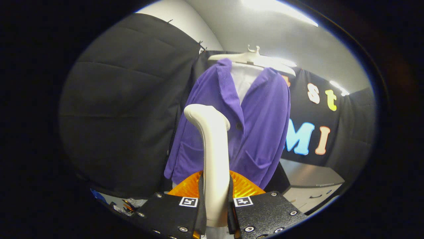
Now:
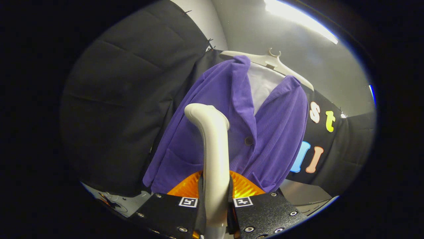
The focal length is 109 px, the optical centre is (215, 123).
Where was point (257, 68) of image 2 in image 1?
[238, 67]
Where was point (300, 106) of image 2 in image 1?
[280, 91]
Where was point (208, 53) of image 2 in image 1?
[201, 55]
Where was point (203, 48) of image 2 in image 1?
[196, 52]
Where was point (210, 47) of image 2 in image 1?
[202, 49]
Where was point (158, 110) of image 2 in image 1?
[168, 115]
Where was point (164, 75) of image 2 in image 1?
[166, 83]
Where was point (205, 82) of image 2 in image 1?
[199, 86]
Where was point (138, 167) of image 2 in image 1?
[159, 167]
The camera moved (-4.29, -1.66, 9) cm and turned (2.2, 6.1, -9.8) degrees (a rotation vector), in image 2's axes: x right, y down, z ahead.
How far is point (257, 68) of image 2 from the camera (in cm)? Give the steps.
In image 1: (238, 67)
Lens distortion: too large to triangulate
Depth ~ 28.8 cm
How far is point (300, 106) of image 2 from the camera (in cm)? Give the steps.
In image 1: (280, 91)
Lens distortion: too large to triangulate
Depth ~ 24.3 cm
